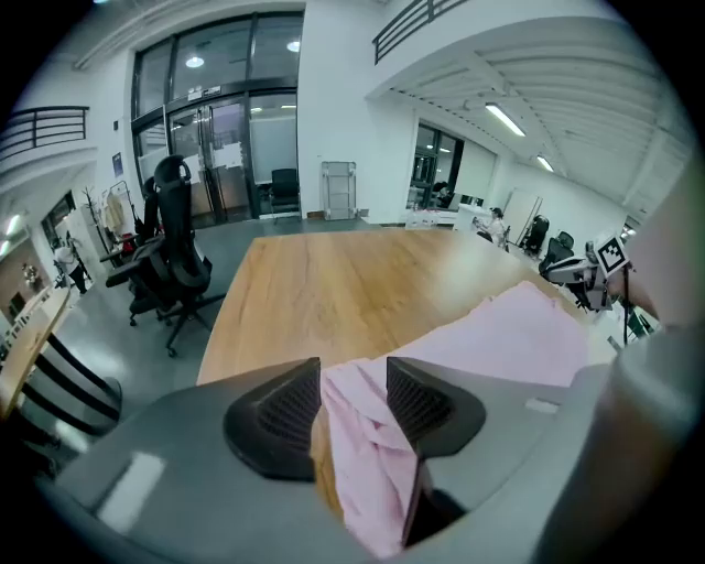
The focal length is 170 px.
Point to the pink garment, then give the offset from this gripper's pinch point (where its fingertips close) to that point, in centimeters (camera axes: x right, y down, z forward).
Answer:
(496, 336), offset (25.1, 4.9, 12.1)

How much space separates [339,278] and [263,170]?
3622 mm

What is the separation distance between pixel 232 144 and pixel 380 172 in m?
2.98

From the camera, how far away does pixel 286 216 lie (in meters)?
3.24

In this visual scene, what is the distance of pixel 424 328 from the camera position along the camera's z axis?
0.852 ft

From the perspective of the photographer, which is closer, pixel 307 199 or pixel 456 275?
pixel 456 275

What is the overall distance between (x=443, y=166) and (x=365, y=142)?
8.212 feet

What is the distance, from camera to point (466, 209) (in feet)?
11.02

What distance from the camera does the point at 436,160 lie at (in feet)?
11.30

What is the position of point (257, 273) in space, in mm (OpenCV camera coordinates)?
(-217, -13, 357)

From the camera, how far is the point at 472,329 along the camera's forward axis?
0.807 ft

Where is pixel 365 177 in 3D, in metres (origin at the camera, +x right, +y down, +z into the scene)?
(0.294, -2.065, 3.075)

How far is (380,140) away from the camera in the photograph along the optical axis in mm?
2696

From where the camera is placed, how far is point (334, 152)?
2643 millimetres

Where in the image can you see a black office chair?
(171, 248)

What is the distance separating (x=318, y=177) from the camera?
284.5cm

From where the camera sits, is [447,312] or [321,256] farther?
[321,256]

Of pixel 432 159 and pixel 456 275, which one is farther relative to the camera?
pixel 432 159

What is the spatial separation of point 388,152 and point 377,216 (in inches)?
55.11
